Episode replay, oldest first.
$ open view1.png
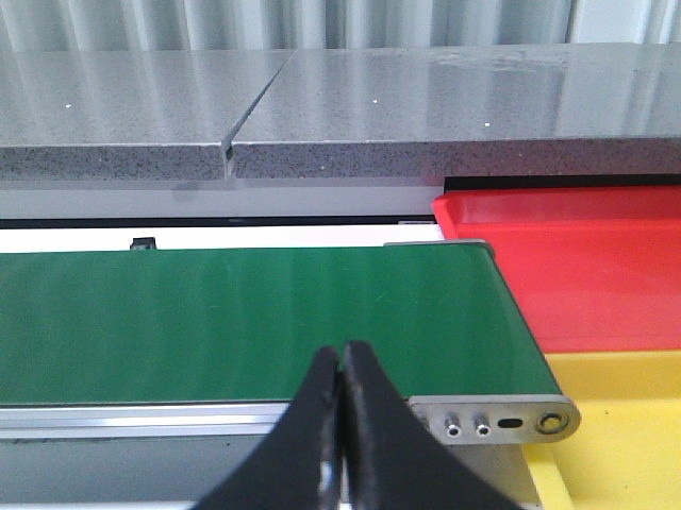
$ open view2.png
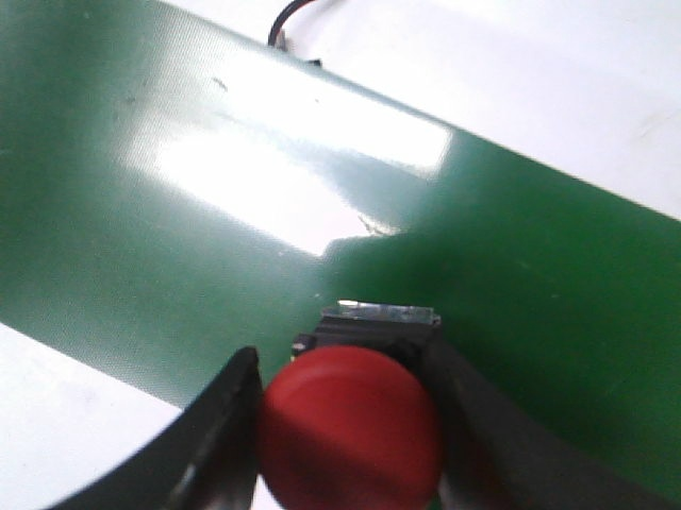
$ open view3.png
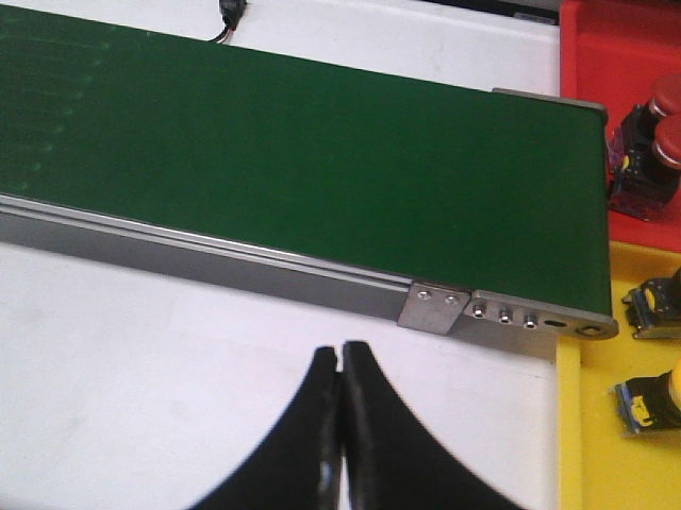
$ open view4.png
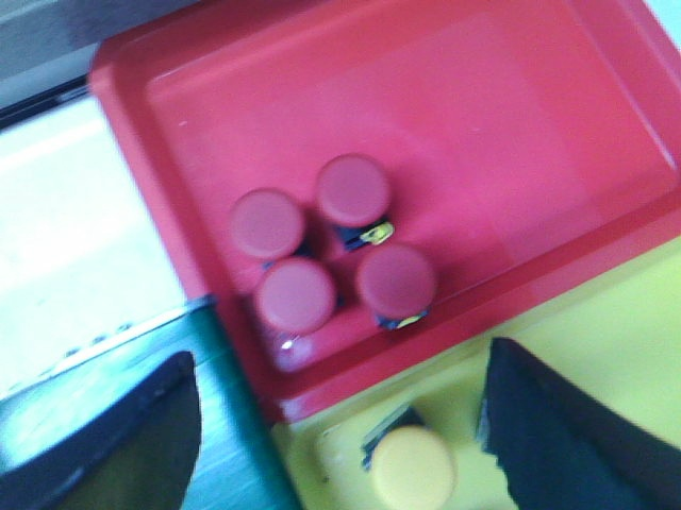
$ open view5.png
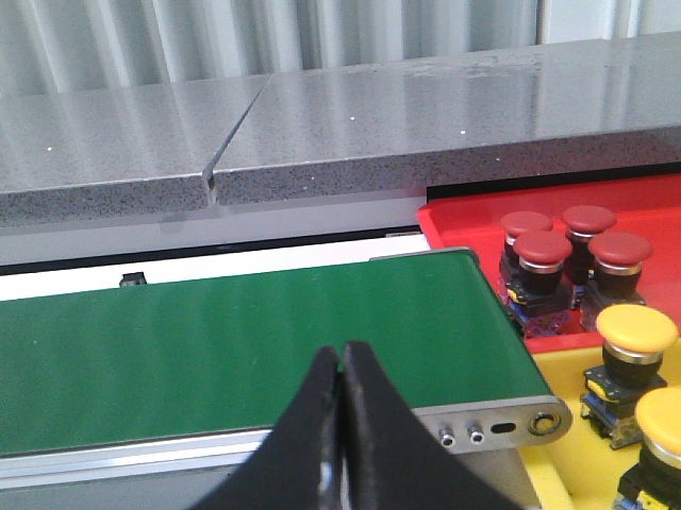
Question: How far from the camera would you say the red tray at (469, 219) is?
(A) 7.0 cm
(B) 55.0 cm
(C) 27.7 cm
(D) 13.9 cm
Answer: (B)

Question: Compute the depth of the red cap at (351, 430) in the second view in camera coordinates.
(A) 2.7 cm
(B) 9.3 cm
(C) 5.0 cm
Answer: (B)

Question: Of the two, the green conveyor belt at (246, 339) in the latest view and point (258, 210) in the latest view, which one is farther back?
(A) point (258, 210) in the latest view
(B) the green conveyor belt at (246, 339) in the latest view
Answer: (A)

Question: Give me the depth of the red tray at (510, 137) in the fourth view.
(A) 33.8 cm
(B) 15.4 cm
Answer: (A)

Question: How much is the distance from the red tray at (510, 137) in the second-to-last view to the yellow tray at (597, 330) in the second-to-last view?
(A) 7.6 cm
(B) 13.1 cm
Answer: (B)

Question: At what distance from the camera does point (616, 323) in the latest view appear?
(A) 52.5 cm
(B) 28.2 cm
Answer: (B)

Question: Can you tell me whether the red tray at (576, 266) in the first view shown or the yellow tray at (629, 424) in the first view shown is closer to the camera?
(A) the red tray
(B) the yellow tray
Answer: (B)

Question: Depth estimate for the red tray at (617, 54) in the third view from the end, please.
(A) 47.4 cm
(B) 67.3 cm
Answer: (A)

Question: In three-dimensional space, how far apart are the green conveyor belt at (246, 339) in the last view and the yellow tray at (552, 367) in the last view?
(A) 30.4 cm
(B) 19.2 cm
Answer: (B)

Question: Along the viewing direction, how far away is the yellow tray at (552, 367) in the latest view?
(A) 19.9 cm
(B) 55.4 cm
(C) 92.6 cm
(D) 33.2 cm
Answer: (D)

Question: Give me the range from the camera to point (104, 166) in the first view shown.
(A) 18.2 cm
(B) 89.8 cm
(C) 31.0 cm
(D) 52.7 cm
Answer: (D)

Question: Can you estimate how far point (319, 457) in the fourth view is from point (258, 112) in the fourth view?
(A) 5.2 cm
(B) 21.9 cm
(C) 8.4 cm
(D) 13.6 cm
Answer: (B)

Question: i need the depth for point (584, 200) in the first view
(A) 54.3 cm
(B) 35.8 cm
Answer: (A)

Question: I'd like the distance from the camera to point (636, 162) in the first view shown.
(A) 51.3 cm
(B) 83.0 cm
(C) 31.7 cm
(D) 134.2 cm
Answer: (A)

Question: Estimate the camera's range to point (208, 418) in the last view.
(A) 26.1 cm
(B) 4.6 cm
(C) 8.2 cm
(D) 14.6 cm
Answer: (A)

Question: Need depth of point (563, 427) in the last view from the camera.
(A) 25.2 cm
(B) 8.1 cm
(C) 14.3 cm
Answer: (A)

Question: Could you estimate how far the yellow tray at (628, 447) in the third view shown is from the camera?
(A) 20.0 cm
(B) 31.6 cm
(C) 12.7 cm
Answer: (B)

